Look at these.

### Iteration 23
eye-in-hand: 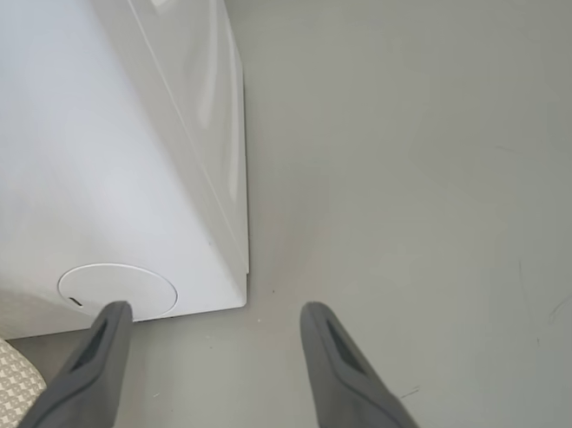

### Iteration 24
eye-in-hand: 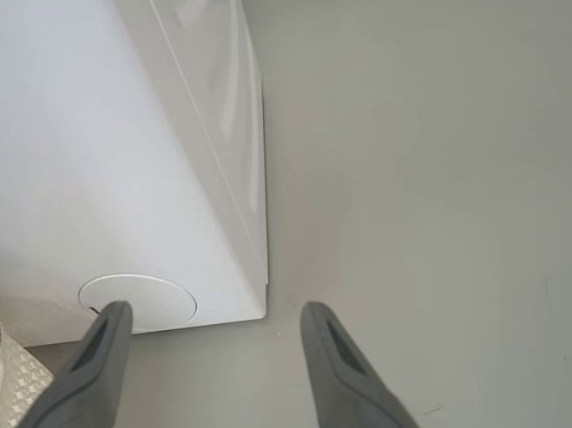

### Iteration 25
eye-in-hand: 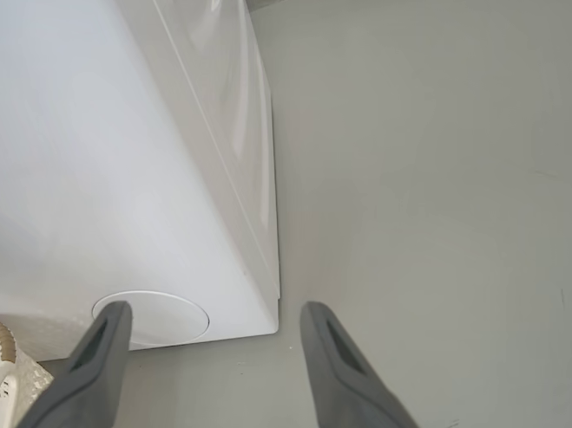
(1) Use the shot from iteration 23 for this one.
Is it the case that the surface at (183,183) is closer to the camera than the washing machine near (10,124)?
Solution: no
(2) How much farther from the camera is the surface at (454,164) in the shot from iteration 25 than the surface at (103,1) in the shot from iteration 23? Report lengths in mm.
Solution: 308 millimeters
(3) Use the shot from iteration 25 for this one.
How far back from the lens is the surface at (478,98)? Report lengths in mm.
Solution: 551 millimeters
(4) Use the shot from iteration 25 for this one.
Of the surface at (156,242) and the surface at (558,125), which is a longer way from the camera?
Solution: the surface at (558,125)
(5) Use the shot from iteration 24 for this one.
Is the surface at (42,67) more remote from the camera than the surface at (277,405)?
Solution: no
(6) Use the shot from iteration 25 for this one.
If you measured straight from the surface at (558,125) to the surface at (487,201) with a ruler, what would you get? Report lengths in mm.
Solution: 122 millimeters
